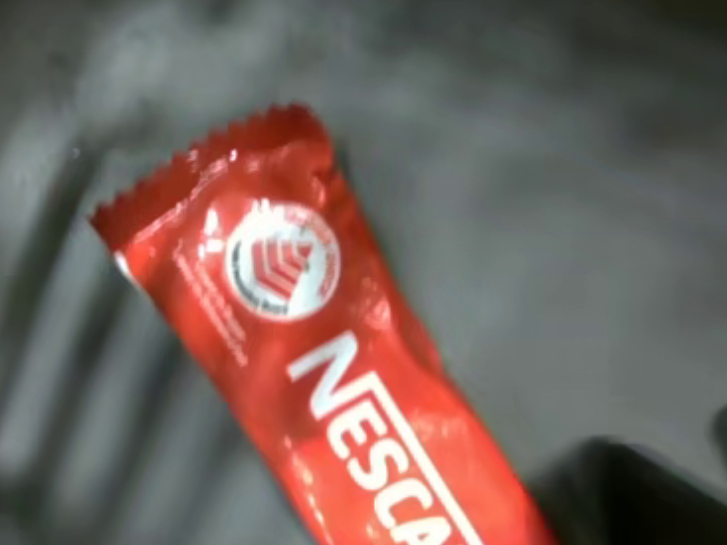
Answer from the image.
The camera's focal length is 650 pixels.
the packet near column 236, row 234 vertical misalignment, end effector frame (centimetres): up: 3.6
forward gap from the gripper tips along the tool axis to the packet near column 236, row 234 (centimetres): 0.9
